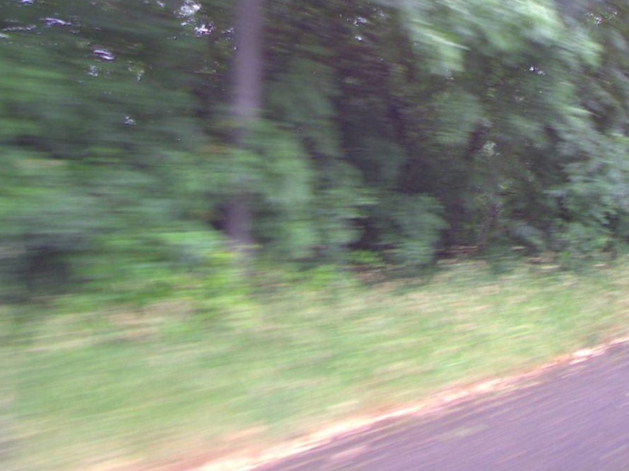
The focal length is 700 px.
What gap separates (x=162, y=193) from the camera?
5.49m

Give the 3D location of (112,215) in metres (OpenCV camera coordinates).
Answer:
(-1.50, -0.14, 5.13)

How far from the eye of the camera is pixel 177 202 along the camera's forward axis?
219 inches

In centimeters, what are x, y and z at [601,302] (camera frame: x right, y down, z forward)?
(279, 62, 709)

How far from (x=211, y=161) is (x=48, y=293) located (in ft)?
5.14

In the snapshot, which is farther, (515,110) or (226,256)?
(515,110)

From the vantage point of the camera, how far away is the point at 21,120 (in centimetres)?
458

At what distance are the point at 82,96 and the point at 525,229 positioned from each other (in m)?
6.56

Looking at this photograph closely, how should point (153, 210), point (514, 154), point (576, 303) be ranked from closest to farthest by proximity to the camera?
point (153, 210) < point (576, 303) < point (514, 154)

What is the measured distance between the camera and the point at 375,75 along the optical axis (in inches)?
307

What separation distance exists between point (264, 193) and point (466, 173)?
3475 mm

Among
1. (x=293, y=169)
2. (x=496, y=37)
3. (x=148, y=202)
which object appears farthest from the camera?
(x=496, y=37)

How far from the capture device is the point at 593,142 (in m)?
8.89

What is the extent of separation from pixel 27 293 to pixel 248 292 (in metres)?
2.23

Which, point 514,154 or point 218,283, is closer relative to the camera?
point 218,283

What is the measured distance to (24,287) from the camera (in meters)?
4.81

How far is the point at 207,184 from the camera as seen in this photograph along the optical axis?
5754mm

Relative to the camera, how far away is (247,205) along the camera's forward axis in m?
6.33

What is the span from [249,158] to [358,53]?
8.63ft

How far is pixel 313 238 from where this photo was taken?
6.49 metres

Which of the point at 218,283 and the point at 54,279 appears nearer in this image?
the point at 54,279

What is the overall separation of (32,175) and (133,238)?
0.81 m

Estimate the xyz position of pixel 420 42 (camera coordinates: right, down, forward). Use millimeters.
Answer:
(842, -1497, 5608)
